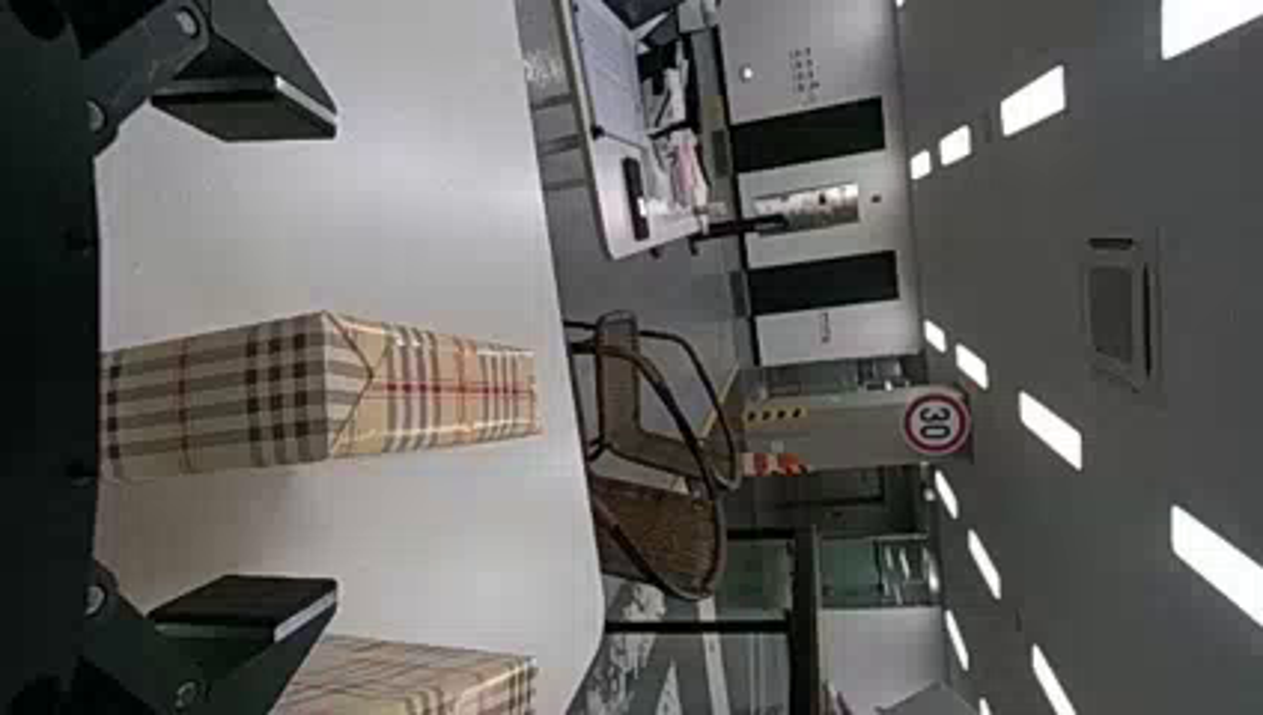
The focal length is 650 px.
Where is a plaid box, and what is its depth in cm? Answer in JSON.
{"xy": [245, 394], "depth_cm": 13.4}
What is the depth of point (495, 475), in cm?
41.4
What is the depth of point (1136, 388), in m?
3.521
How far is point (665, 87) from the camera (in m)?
1.326
